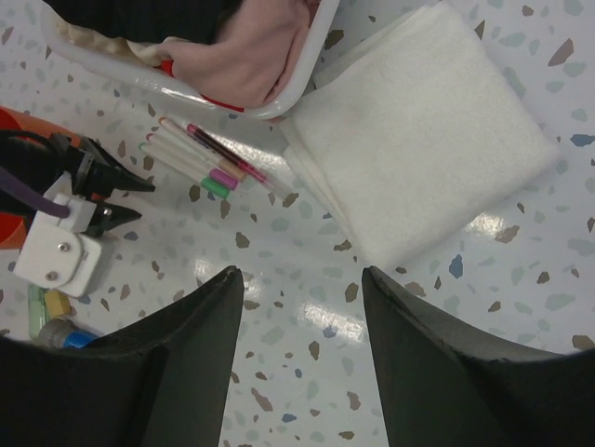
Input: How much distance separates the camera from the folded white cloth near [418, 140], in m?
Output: 0.321
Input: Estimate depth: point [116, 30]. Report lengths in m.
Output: 0.323
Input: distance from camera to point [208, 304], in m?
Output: 0.102
